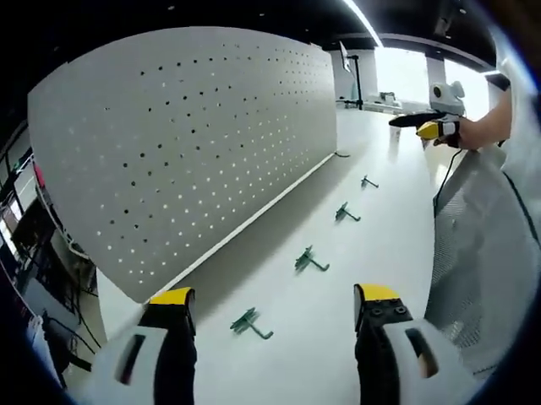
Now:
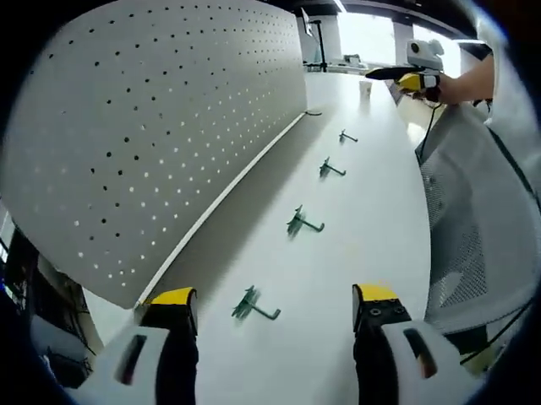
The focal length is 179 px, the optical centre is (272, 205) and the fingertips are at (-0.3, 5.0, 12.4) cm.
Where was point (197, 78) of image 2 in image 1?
[231, 102]
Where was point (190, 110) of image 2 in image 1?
[221, 131]
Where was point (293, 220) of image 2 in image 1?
[302, 257]
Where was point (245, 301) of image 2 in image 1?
[244, 318]
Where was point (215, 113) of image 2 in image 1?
[244, 138]
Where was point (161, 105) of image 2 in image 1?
[196, 122]
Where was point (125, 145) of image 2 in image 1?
[158, 151]
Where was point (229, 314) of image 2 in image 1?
[228, 327]
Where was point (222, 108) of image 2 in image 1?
[252, 134]
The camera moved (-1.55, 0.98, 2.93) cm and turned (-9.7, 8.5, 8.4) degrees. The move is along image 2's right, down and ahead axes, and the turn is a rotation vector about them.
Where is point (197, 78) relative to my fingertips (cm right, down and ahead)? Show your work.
Same point in image 1: (231, 102)
Lens distortion: too large to triangulate
Estimated depth ~ 18.3 cm
Right of the camera ~ -10.4 cm
Down from the camera ~ -17.6 cm
Offset = (right, down, depth) - fingertips = (-10.4, -17.6, 18.3) - (-0.3, 5.0, 12.4) = (-10.1, -22.6, 5.9) cm
If I closed now, would that point be between the fingertips? no
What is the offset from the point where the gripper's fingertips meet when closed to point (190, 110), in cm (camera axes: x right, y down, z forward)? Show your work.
Same point in image 1: (221, 131)
Lens distortion: too large to triangulate
Estimated depth ~ 19.8 cm
Right of the camera ~ -11.1 cm
Down from the camera ~ -12.9 cm
Offset = (right, down, depth) - fingertips = (-11.1, -12.9, 19.8) - (-0.3, 5.0, 12.4) = (-10.8, -17.9, 7.4) cm
If I closed now, would that point be between the fingertips? no
